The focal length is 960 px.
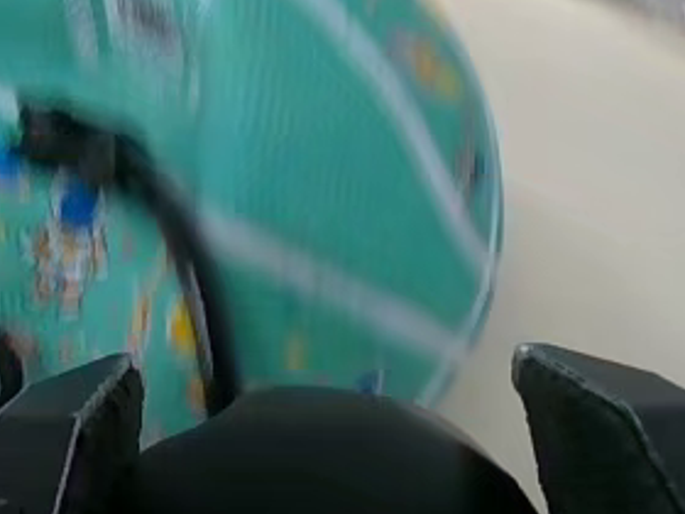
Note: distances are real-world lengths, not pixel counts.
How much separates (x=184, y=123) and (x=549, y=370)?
14.5cm

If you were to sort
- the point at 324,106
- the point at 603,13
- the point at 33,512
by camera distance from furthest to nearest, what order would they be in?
the point at 603,13 > the point at 324,106 > the point at 33,512

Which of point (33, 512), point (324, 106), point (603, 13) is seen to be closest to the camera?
point (33, 512)

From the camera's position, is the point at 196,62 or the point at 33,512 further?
the point at 196,62

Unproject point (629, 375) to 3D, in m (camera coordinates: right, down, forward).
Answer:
(0.024, 0.010, 0.085)

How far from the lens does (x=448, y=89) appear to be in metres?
0.230

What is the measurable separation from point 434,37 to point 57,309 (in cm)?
11.3

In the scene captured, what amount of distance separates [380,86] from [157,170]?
0.053m

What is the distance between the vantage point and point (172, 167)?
216 mm

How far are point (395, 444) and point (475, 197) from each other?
6.00 inches

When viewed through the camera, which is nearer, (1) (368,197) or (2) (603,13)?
(1) (368,197)

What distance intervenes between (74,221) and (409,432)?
0.174 metres

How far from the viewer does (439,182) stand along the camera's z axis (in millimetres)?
220

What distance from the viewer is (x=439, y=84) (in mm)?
227

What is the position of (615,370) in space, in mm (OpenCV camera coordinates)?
(23, 10, 85)

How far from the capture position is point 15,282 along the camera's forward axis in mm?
243

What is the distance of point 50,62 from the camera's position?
24.2 cm

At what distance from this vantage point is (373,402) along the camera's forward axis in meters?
0.089

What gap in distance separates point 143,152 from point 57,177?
3.7 centimetres

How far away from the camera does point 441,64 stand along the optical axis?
0.757ft

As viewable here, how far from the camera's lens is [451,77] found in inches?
9.13

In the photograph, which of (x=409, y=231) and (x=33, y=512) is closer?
(x=33, y=512)

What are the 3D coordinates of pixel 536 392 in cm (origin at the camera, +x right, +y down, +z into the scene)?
(1.8, 1.3, 9.1)
